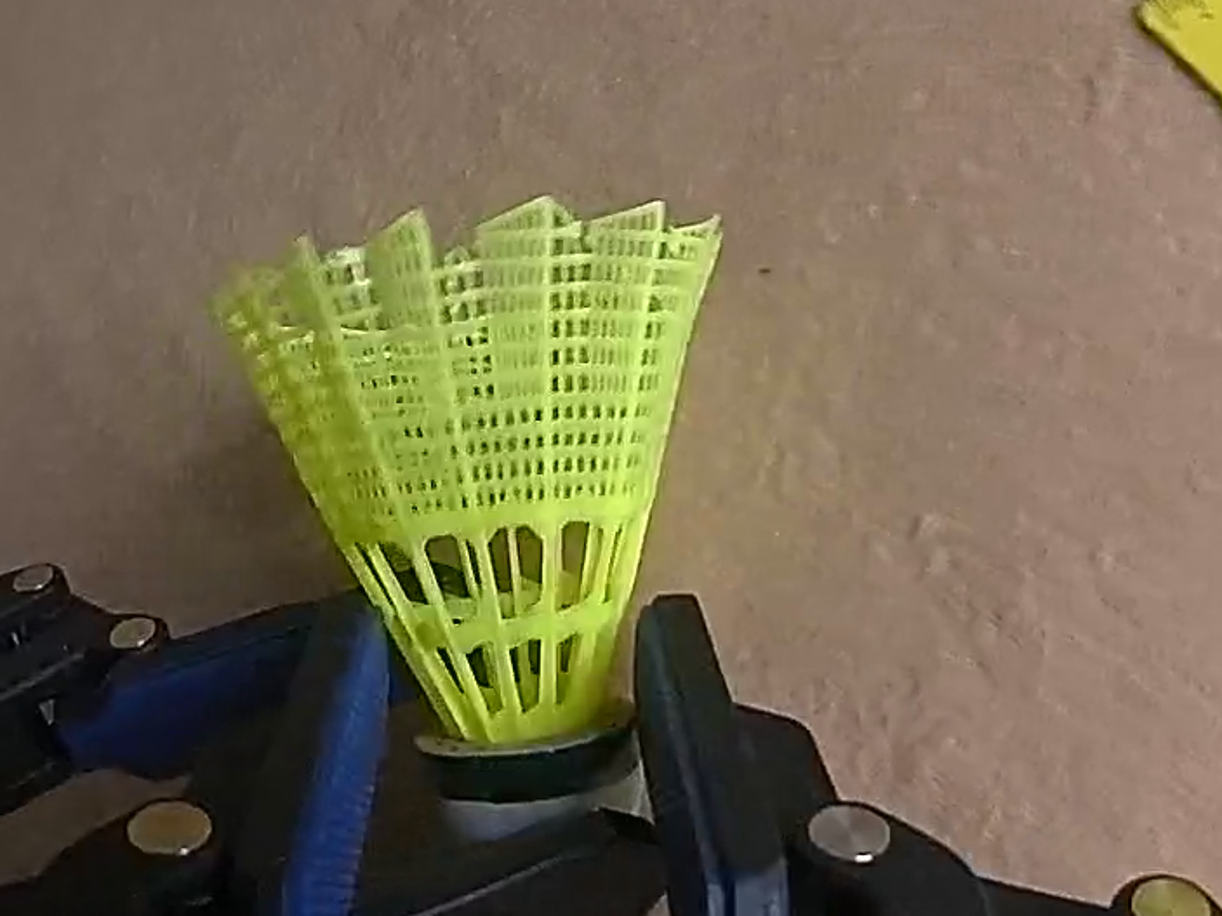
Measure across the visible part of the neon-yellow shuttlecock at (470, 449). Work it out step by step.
Real size ≈ 4.7 cm
Edges: (262, 401), (655, 493)
Size in the image = √((655 − 262)² + (493 − 401)²) = 404 px
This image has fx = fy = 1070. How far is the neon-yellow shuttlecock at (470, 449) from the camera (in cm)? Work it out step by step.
Distance from the camera = focal length × real size / size in the image = 1070 × 4.7 / 404 = 12.4 cm
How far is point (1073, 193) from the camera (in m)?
0.120
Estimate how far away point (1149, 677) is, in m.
0.102
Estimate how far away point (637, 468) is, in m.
0.120
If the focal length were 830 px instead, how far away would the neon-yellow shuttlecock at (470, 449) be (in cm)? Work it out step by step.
Distance from the camera = focal length × real size / size in the image = 830 × 4.7 / 404 = 9.7 cm
